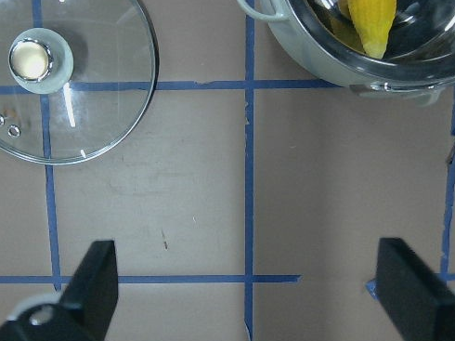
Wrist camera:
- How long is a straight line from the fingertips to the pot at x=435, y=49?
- 34.7 cm
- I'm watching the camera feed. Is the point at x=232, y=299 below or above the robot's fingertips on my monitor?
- below
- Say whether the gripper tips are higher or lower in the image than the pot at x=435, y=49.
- lower
